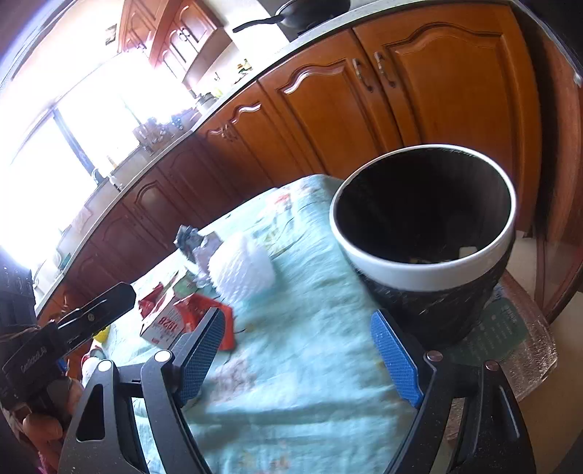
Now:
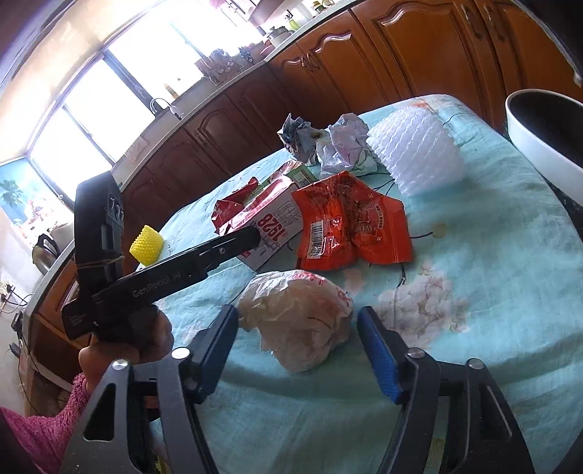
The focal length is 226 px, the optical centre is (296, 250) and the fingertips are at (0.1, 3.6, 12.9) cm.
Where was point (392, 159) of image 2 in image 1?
[218, 283]
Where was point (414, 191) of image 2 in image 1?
[237, 301]
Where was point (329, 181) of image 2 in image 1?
[186, 300]
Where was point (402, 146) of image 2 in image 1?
[221, 275]
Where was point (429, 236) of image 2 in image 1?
[243, 332]
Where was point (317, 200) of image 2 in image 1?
[184, 310]
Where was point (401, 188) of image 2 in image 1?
[227, 300]
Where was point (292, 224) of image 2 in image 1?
[179, 322]
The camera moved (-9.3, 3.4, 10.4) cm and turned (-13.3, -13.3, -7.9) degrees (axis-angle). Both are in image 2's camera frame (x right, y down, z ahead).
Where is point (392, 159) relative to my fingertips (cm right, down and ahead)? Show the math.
Same point in image 1: (218, 283)
Lens distortion: too large to triangulate
Depth ≈ 13.4 cm
Right of the camera ≈ 6.5 cm
Down from the camera ≈ -6.1 cm
Offset = (right, down, depth) - fingertips = (6.5, -6.1, 13.4) - (0.1, 3.6, 12.9) = (6.4, -9.7, 0.5) cm
Between the fingers? no
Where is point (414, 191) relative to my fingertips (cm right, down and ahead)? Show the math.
Same point in image 1: (237, 301)
Lens distortion: too large to triangulate
Depth ≈ 13.9 cm
Right of the camera ≈ 8.2 cm
Down from the camera ≈ -4.2 cm
Offset = (right, down, depth) - fingertips = (8.2, -4.2, 13.9) - (0.1, 3.6, 12.9) = (8.1, -7.8, 1.0) cm
Between the fingers? no
